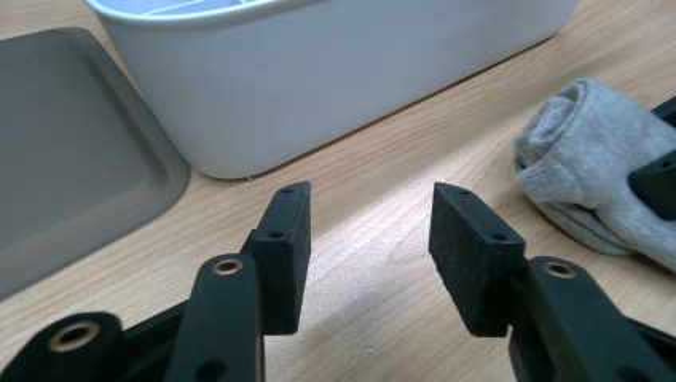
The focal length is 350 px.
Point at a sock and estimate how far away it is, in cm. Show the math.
Position in the image: (593, 174)
Opposite edges: (575, 238), (653, 113)
Apparent size = sqrt((653 - 575)**2 + (238 - 113)**2) = 147 px
Physical size ~ 5.3 cm
Depth = focal length * physical size / apparent size = 350 * 5.3 / 147 = 12.6 cm
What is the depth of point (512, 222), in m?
0.15
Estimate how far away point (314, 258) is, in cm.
13.9
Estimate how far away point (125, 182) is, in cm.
16.3
